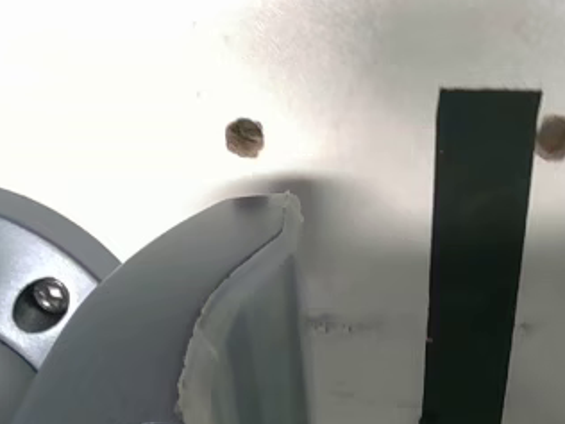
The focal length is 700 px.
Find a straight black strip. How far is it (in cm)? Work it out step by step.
Pixel: (485, 129)
Endpoints: (429, 279), (518, 290)
Size in pixels = √((518 − 429)² + (290 − 279)²) = 90 px
Physical size ≈ 2.0 cm
Distance from the camera = focal length × physical size / size in pixels = 700 × 2.0 / 90 = 15.6 cm
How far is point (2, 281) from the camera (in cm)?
15.9
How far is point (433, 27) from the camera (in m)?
0.134
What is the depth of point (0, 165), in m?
0.164
